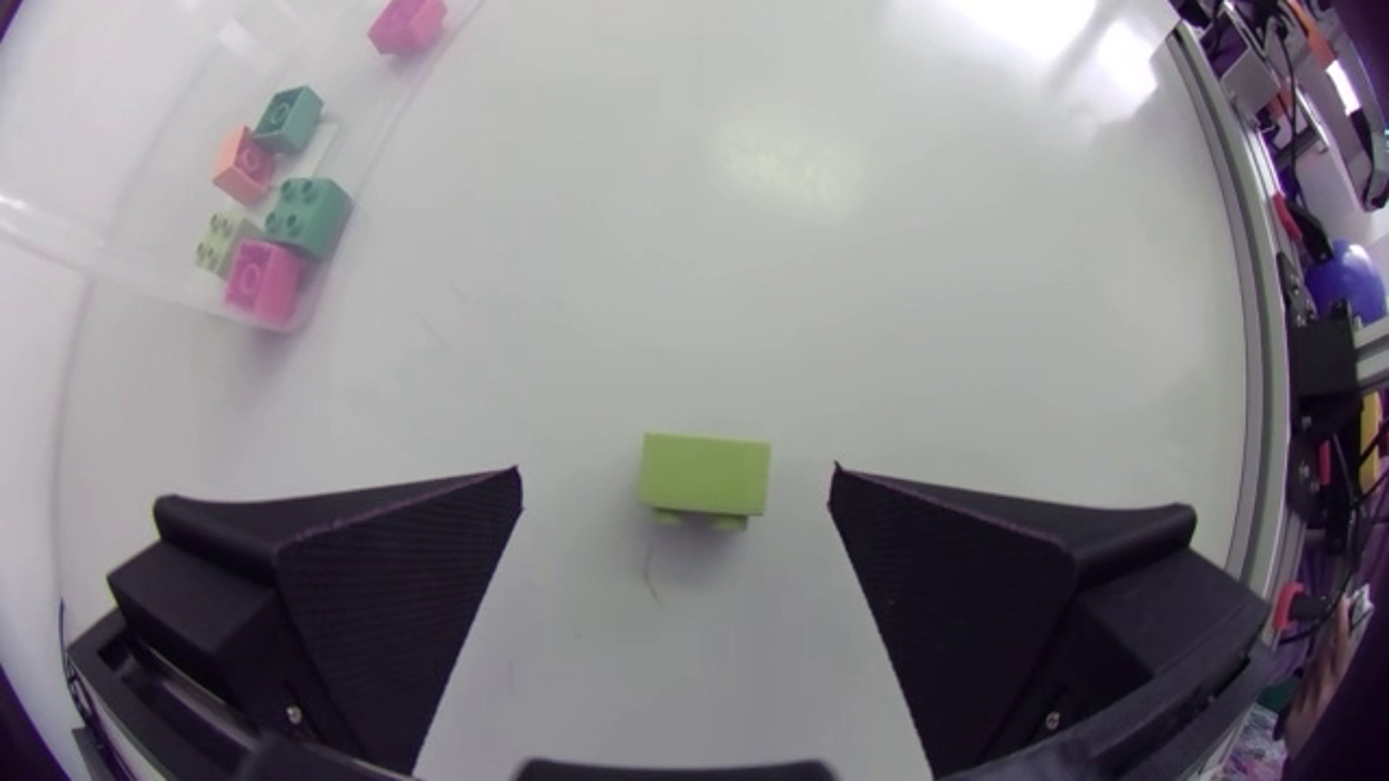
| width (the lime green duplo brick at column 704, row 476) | 0.020 m |
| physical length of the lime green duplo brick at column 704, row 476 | 0.032 m |
